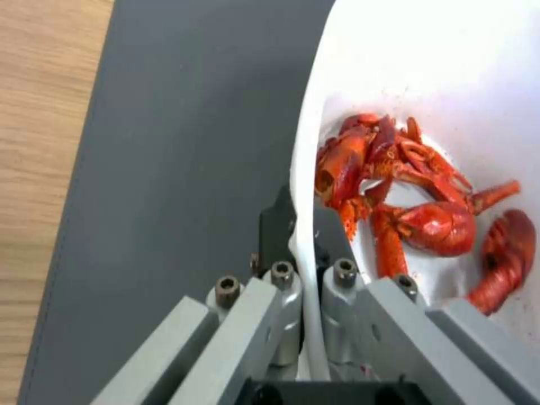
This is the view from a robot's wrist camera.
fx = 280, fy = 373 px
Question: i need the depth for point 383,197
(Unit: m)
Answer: about 0.191m

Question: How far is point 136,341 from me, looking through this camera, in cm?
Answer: about 14.2cm

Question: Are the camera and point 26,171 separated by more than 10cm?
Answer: yes

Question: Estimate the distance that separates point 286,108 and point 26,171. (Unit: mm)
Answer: about 173mm

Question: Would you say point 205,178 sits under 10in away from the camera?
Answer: yes

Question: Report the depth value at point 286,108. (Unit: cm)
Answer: about 21.8cm

